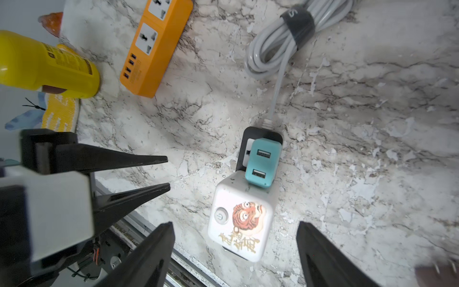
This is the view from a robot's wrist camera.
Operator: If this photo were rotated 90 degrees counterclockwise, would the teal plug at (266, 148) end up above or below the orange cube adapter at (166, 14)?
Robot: Above
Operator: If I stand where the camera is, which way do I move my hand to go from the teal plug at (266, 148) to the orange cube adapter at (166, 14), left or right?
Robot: Left
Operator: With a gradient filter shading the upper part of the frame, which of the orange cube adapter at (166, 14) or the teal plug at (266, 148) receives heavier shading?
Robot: The orange cube adapter
